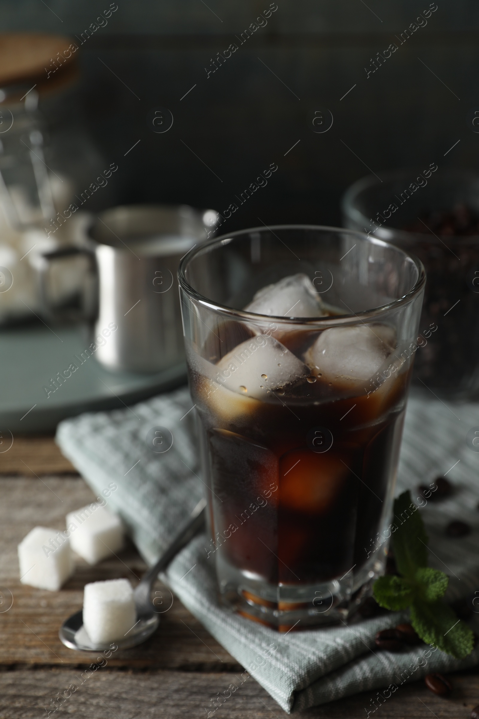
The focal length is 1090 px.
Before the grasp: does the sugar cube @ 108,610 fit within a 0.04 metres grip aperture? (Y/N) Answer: Y
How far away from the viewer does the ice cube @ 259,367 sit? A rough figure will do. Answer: 0.35 metres
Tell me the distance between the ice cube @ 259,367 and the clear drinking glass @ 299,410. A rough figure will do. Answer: 0.02 metres
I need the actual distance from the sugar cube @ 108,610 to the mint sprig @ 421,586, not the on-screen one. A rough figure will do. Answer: 0.11 metres
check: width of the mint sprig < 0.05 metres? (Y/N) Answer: Y
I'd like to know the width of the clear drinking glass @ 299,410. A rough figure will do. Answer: 0.07 metres
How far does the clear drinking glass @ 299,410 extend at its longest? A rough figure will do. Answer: 0.14 metres
